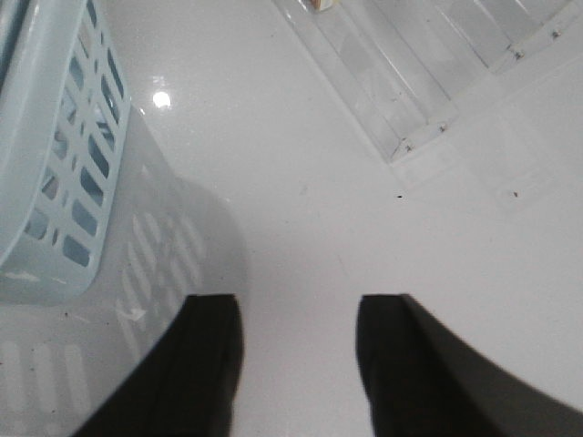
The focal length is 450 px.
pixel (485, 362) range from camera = 3.4 inches
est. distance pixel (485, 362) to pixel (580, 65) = 15.5 inches
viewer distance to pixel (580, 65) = 15.0 inches
